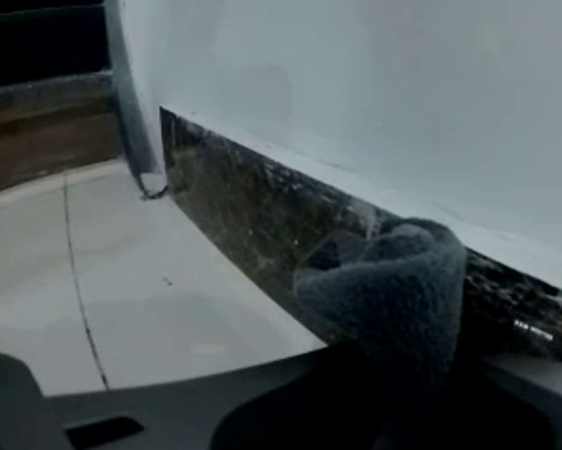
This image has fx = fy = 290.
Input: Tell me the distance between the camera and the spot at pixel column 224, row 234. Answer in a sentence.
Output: The distance from the camera to the spot at pixel column 224, row 234 comes out to 28.0 centimeters.
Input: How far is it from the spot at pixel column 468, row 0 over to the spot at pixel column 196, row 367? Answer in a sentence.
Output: The Euclidean distance from the spot at pixel column 468, row 0 to the spot at pixel column 196, row 367 measures 25.8 centimeters.
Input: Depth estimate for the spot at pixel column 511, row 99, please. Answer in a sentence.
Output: In camera coordinates, the spot at pixel column 511, row 99 has a depth of 7.1 centimeters.
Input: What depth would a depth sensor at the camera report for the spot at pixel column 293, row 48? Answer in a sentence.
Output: From the lens, the spot at pixel column 293, row 48 is about 16.0 centimeters away.
